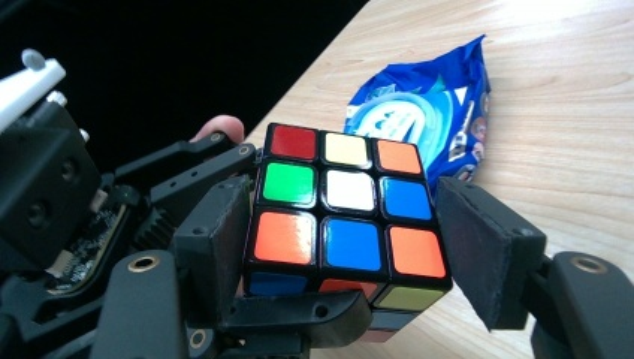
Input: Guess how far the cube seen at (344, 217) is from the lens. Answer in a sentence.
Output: The cube seen at (344, 217) appears at a camera distance of 3.5 inches.
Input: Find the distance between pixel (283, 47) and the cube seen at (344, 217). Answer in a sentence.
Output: The straight-line distance between pixel (283, 47) and the cube seen at (344, 217) is 44.6 inches.
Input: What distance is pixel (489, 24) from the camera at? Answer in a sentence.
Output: The depth of pixel (489, 24) is 13.4 inches.
